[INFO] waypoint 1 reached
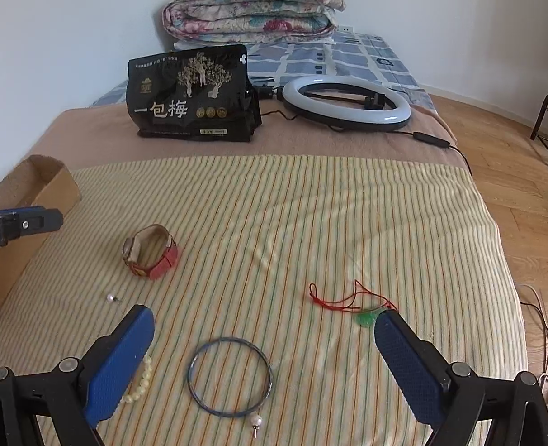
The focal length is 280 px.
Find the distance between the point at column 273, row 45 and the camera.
about 937 mm

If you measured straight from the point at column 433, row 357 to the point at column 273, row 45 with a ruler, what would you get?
about 1140 mm

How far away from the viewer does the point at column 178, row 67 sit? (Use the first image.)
about 378 mm

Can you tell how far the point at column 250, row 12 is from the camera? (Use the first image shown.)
about 884 mm

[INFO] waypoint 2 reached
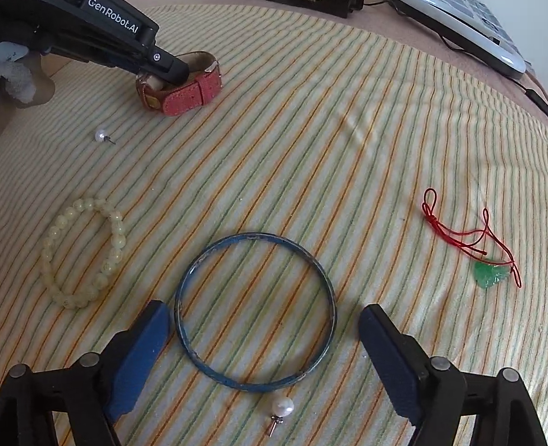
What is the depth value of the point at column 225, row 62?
about 193 mm

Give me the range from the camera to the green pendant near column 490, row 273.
about 122 mm

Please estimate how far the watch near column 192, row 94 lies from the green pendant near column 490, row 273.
about 206 mm

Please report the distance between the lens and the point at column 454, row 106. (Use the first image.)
about 1288 mm

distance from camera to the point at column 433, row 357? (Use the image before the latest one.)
about 70 mm

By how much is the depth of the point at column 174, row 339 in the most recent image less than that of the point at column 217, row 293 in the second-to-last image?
145 mm

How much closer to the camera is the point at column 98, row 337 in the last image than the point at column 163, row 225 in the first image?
209 mm

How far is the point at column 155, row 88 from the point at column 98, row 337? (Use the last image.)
about 155 mm

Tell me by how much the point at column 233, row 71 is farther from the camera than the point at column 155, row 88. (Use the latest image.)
about 27 mm

